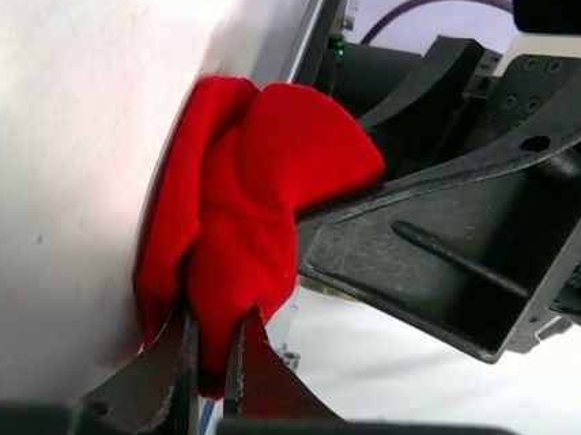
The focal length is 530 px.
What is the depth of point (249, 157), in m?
0.136
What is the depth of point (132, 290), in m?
0.130
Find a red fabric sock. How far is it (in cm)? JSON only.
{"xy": [256, 155], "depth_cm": 13.5}
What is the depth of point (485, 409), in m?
1.017
